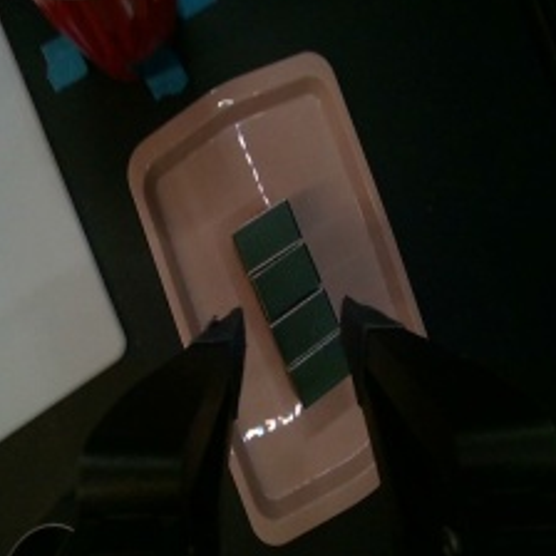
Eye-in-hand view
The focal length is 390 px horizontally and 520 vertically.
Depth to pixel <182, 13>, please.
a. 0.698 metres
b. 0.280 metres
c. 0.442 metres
b.
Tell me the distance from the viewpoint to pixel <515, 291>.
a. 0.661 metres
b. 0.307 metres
b.
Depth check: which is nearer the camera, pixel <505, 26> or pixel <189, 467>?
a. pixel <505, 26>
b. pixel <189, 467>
b.
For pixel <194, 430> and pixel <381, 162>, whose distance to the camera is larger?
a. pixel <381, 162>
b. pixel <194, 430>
a.
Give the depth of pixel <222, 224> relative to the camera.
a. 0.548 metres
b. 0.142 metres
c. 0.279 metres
c.
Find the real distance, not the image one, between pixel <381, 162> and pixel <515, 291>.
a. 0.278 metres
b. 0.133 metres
b.
